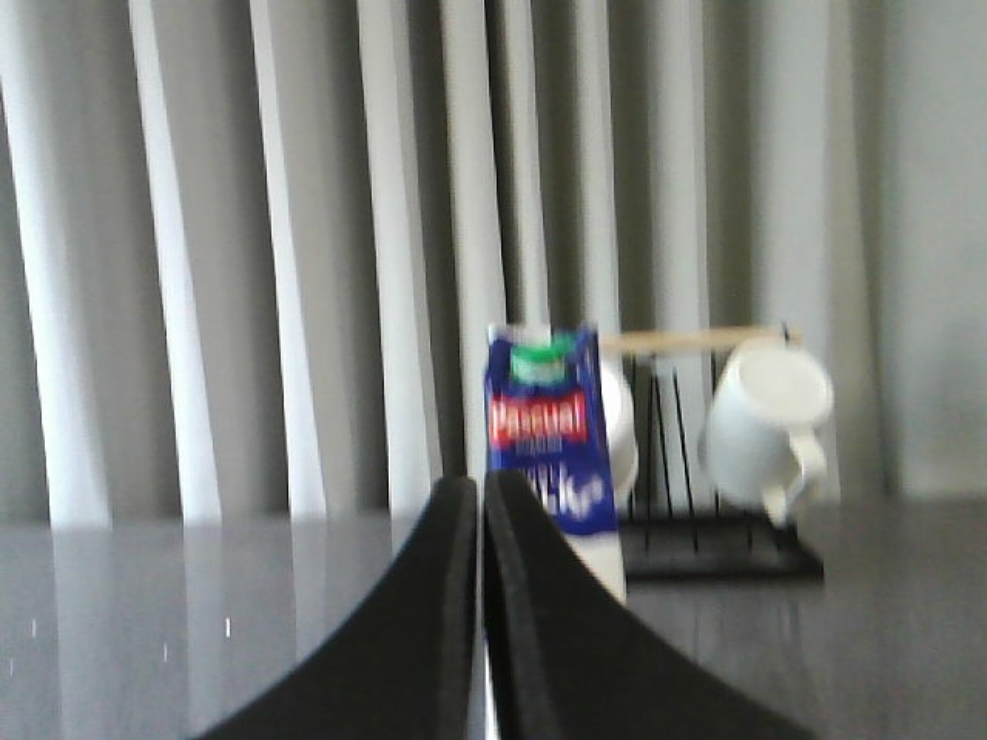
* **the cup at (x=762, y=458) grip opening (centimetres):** 8.3
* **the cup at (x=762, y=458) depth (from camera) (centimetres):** 54.7
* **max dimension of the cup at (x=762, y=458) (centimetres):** 12.9
